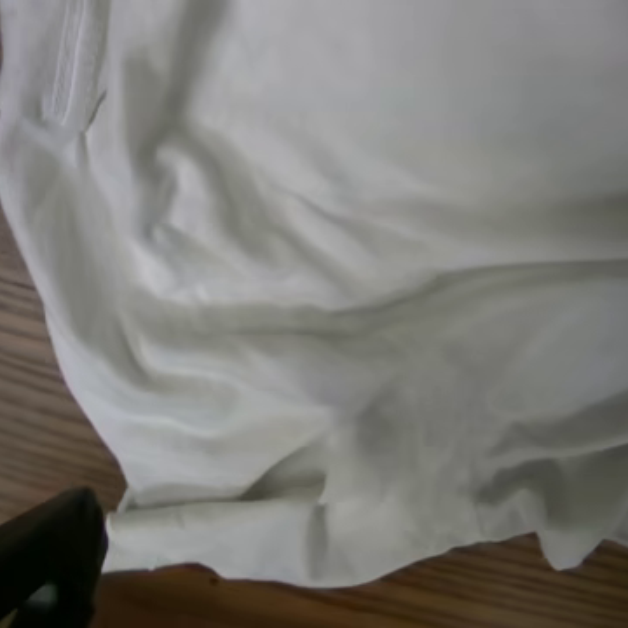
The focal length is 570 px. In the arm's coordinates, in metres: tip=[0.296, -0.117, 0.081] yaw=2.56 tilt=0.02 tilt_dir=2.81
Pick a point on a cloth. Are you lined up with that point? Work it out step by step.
Cloth: pixel (482, 255)
Spot straight below the gripper: (374, 294)
Gap right in the image ~ 0.033 m
Gap up in the image ~ 0.013 m
Image right, in the arm's axes = (cos(yaw), sin(yaw)) = (cos(2.56), sin(2.56)) = (-0.836, 0.549)
Image up, in the arm's axes = (-sin(yaw), cos(yaw)) = (-0.549, -0.836)
Move = gap right * image right + gap up * image up = 0.033 * (-0.836, 0.549) + 0.013 * (-0.549, -0.836) = (-0.035, 0.007) m
Goal = tip + move = (0.296, -0.117) + (-0.035, 0.007) = (0.261, -0.110) m
Length of the move = sqrt((-0.035)**2 + 0.007**2) = 0.036 m
Lined up (within 0.02 m)? 0.036 >= 0.02, so no
